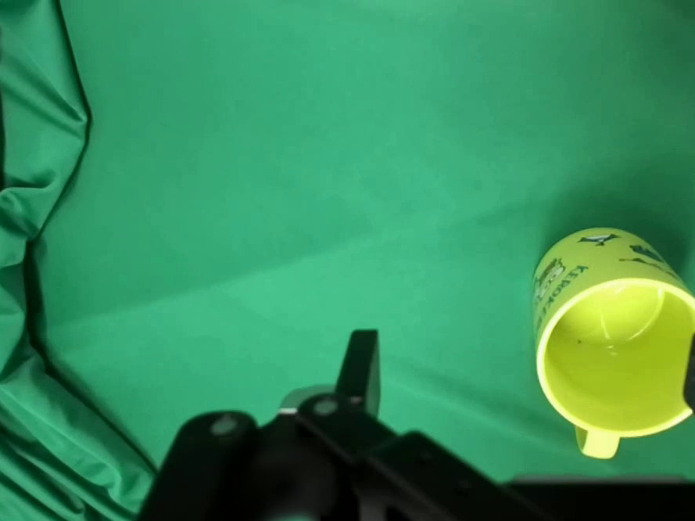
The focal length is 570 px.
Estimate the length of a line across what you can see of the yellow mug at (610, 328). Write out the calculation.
Actual span ≈ 12.1 cm
Edge pixels: (555, 243), (673, 425)
Span in the image = √((673 − 555)² + (425 − 243)²) = 217 px
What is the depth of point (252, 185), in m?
0.371
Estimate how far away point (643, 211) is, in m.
0.344
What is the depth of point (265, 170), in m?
0.366
